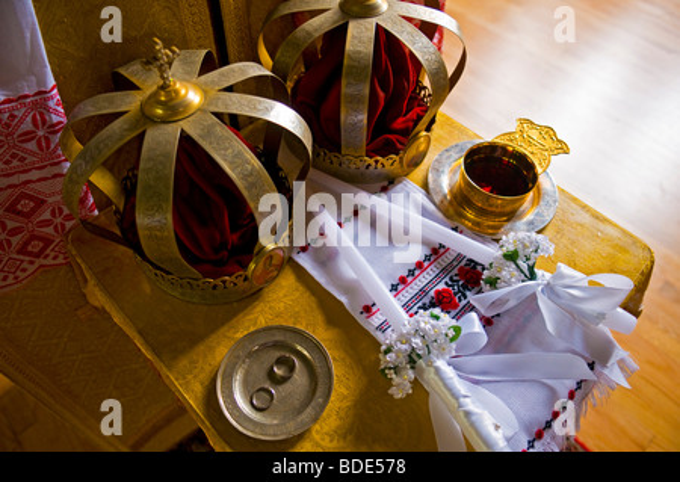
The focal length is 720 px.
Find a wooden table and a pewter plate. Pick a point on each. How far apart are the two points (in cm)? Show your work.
Wooden table: at (318, 315), depth ≈ 72.3 cm
Pewter plate: at (523, 216), depth ≈ 77.7 cm
Gap in the image plane ≈ 24.3 cm
Depth gap = 77.7 - 72.3 = 5.4 cm
Straight-line distance = √(gap in the image plane² + depth gap²) = √(24.3² + 5.4²) = 24.9 cm
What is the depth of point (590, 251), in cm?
76.6
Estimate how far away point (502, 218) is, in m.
0.765
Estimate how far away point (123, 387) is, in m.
0.959
